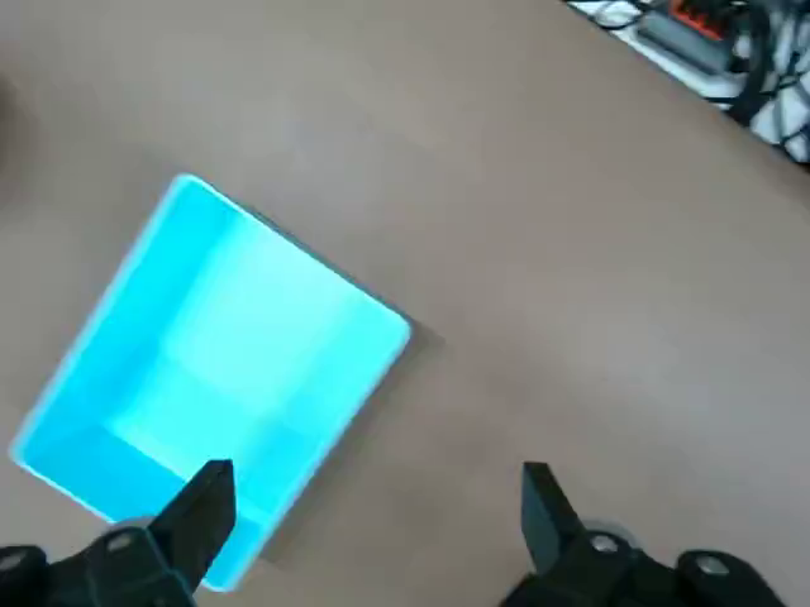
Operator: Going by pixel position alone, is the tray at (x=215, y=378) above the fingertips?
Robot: Yep
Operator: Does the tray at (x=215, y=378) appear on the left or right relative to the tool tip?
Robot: Left
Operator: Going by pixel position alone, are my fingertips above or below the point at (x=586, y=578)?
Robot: Above
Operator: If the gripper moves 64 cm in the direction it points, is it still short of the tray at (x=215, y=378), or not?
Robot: Nope
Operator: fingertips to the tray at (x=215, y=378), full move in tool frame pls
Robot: Left: 21.2 cm / down: 7.5 cm / forward: 38.0 cm
